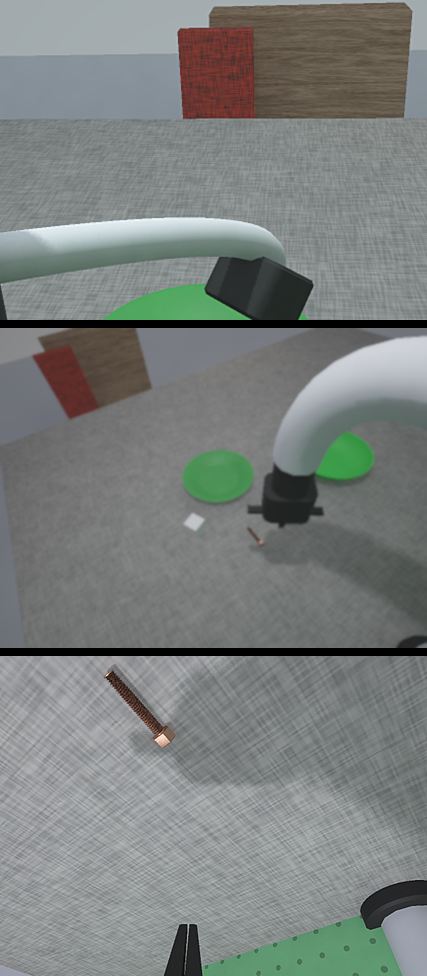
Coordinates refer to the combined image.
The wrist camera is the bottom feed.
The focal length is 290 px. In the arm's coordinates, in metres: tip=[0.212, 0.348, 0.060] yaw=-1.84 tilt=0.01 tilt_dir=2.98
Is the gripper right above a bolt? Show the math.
Bolt: at (141, 709)
Going straight down, the gripper lands at: (201, 771)
Offset right in the image ≈ -0.035 m
Offset up in the image ≈ 0.049 m
Image right, in the arm's axes = (cos(yaw), sin(yaw)) = (cos(-1.84), sin(-1.84)) = (-0.266, -0.964)
Image up, in the arm's axes = (-sin(yaw), cos(yaw)) = (0.964, -0.266)
Move = offset right × image right + offset up × image up = -0.035 × (-0.266, -0.964) + 0.049 × (0.964, -0.266) = (0.057, 0.021) m
New position = tip + move = (0.212, 0.348) + (0.057, 0.021) = (0.269, 0.369) m
Distance to move = √(0.057² + 0.021²) = 0.061 m
Lined up (within 0.02 m)? 0.061 ≥ 0.02, so no
